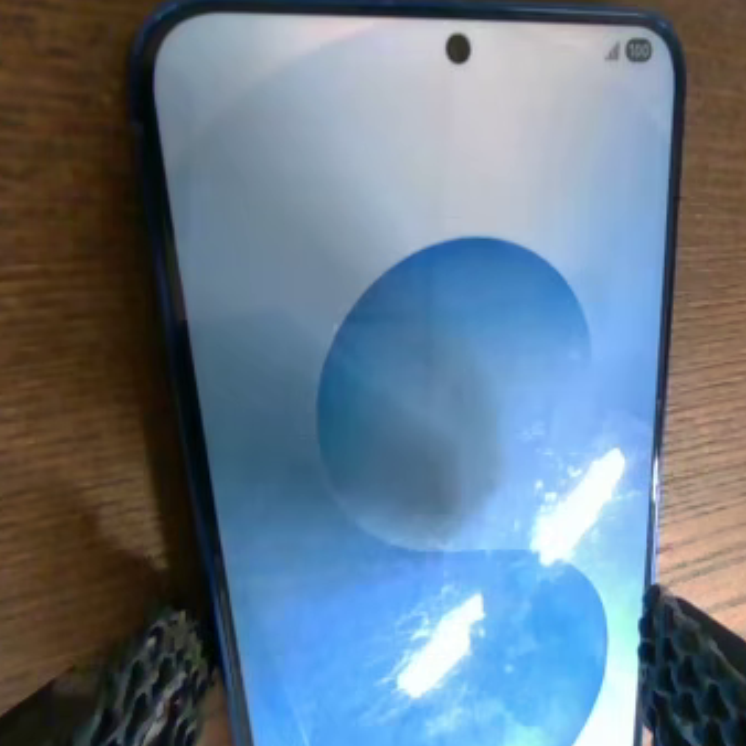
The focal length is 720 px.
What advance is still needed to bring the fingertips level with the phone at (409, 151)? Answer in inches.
0.6 inches
